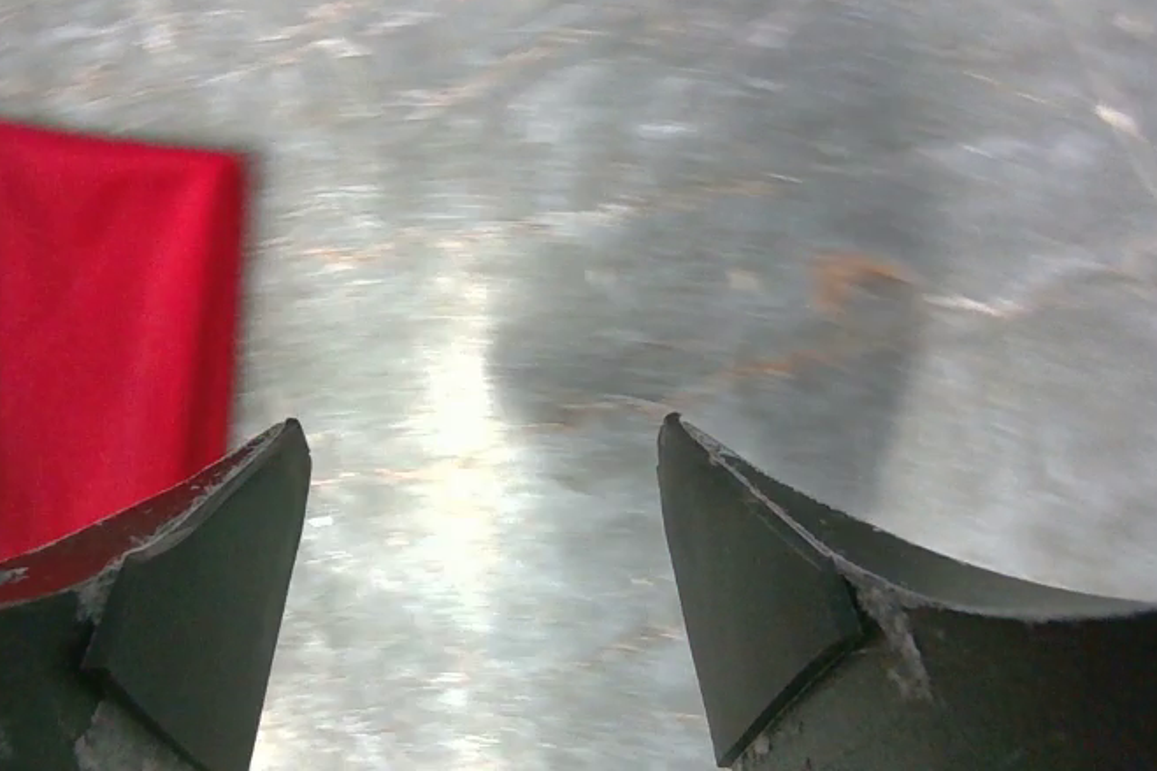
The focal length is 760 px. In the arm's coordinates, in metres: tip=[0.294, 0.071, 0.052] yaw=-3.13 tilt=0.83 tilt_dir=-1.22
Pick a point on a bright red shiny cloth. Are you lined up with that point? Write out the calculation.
Bright red shiny cloth: at (20, 252)
Spot straight below the gripper: (543, 400)
Gap right in the picture ≈ -0.172 m
Gap up in the picture ≈ 0.038 m
Picture right, in the arm's axes = (cos(yaw), sin(yaw)) = (cos(-3.13), sin(-3.13)) = (-1.000, -0.012)
Picture up, in the arm's axes = (-sin(yaw), cos(yaw)) = (0.012, -1.000)
Move = gap right * picture right + gap up * picture up = -0.172 * (-1.000, -0.012) + 0.038 * (0.012, -1.000) = (0.172, -0.036) m
Target = tip + move = (0.294, 0.071) + (0.172, -0.036) = (0.466, 0.035) m
Distance to move = sqrt(0.172^2 + (-0.036)^2) = 0.176 m
Lined up (within 0.02 m)? 0.176 >= 0.02, so no
